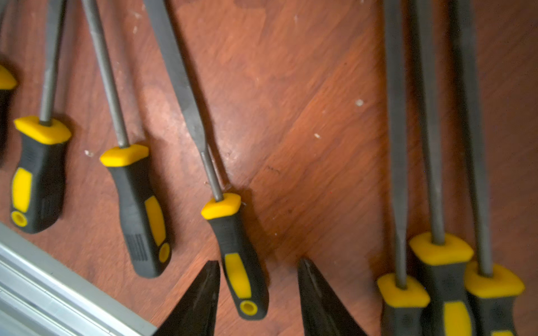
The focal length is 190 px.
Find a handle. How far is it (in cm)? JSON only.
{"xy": [243, 273], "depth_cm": 8.4}
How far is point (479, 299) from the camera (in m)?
0.073
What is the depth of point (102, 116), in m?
0.084
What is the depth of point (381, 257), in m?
0.087
